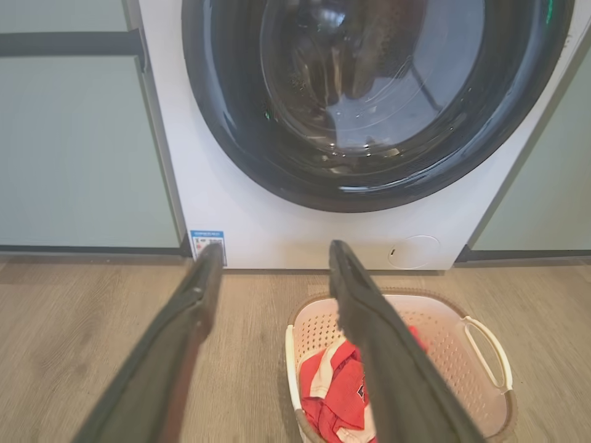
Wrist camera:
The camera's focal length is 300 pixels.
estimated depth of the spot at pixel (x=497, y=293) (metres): 0.74
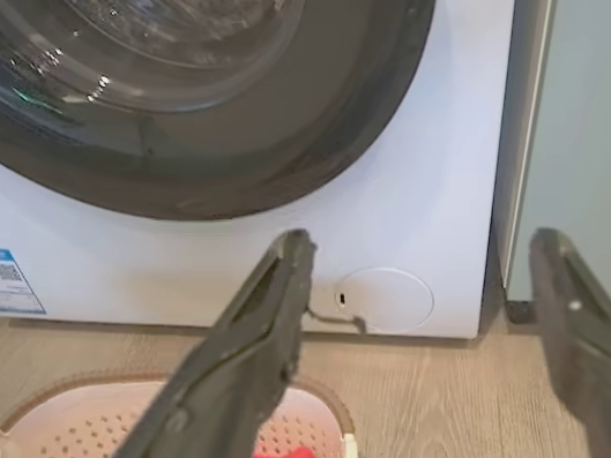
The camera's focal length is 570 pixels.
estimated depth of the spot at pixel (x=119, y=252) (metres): 0.68
